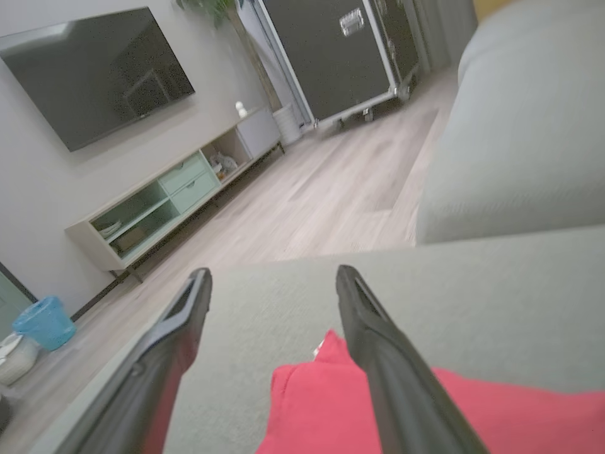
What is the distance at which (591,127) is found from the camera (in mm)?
462

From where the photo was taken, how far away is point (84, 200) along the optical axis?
6.384 feet

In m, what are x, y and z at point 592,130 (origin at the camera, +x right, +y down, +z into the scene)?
(0.391, -0.130, 0.455)

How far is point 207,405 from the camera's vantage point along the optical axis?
0.918 ft

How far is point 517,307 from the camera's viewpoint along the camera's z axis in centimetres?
24.3

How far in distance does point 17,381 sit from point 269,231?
1578mm

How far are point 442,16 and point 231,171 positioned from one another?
7.399ft

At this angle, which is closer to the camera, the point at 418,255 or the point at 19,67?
the point at 418,255

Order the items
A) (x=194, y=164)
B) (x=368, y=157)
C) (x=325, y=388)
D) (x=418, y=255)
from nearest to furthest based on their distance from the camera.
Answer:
1. (x=325, y=388)
2. (x=418, y=255)
3. (x=368, y=157)
4. (x=194, y=164)

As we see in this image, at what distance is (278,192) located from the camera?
2.14m

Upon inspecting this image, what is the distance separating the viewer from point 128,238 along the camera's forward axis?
2005 mm

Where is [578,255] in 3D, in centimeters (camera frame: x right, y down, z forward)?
(22.2, 2.4, 26.6)

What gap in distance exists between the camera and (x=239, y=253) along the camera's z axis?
1.57 meters

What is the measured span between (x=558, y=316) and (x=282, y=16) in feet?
8.87

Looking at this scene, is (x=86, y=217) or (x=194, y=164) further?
(x=194, y=164)

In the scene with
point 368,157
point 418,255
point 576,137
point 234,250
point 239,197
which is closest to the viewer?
point 418,255

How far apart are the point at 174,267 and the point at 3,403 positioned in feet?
3.35

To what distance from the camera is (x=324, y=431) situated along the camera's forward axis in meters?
0.18

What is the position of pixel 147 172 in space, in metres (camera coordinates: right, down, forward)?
(-1.187, -0.421, 2.322)

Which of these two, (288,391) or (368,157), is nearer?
(288,391)

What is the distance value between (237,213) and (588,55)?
1.83m

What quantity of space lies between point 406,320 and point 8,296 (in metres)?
2.37

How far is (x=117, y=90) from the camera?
2.13m
